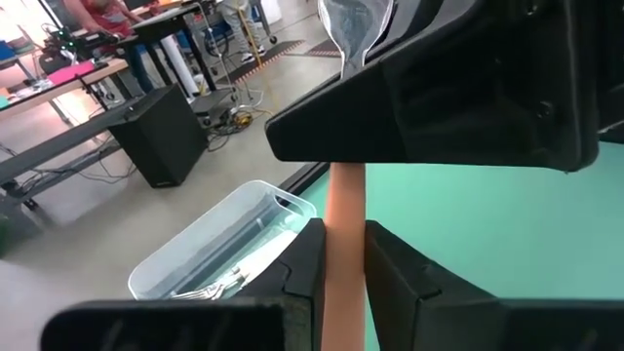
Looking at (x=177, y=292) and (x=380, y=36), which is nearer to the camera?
(x=380, y=36)

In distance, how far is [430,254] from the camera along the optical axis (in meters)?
0.365

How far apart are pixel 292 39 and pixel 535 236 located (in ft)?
16.027

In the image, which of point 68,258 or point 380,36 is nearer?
point 380,36

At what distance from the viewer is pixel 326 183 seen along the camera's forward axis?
1.705ft

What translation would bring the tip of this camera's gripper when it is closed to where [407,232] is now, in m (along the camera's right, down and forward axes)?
(0.107, 0.049, 0.289)

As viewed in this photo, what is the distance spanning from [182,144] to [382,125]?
2.549m

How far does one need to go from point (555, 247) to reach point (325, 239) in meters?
0.349

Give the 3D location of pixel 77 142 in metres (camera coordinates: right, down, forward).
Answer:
(-1.678, -0.252, 2.210)

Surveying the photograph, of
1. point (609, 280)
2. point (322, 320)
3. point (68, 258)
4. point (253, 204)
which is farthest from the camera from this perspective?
point (68, 258)

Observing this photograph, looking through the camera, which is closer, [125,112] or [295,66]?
[125,112]

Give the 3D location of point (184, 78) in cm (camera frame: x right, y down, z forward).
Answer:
(-141.7, -108.9, 342.5)

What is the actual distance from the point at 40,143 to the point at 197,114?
48.40 inches

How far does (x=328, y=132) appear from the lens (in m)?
0.097

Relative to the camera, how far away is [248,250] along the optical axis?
444 millimetres

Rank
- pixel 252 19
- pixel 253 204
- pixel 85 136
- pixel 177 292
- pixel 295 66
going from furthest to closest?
1. pixel 252 19
2. pixel 295 66
3. pixel 85 136
4. pixel 253 204
5. pixel 177 292

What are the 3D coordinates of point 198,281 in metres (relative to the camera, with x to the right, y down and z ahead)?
(-0.153, 0.135, 0.414)

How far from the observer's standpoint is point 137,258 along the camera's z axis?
1.828 metres

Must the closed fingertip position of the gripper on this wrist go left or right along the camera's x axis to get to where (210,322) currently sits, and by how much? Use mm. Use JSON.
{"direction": "left", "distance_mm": 22}

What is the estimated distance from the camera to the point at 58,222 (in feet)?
7.811

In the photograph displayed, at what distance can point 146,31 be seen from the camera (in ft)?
8.801

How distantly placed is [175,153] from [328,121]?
2.454 m

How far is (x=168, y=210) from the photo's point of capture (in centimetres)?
213.2

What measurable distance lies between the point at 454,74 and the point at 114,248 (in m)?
2.324

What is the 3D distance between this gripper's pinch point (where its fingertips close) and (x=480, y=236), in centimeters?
31.8

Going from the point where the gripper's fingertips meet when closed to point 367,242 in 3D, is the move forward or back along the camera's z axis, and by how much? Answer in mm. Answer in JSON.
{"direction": "back", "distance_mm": 18}

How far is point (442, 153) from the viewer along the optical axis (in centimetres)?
9.5
